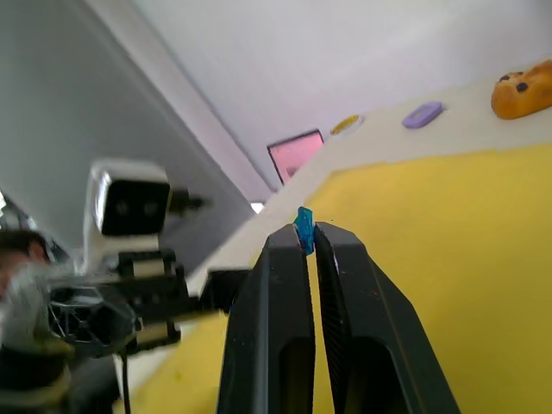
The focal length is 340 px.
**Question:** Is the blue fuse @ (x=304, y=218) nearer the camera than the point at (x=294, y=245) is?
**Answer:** no

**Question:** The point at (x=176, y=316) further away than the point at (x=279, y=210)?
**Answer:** no

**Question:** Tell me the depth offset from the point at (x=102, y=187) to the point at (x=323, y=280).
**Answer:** approximately -10.7cm

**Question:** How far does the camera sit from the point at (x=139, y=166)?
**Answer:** approximately 21.1cm

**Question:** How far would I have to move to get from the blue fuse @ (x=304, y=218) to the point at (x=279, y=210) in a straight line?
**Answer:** approximately 56.9cm

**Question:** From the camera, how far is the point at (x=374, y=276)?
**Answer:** approximately 7.1cm

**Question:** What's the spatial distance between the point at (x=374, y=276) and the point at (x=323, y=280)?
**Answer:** approximately 1.5cm

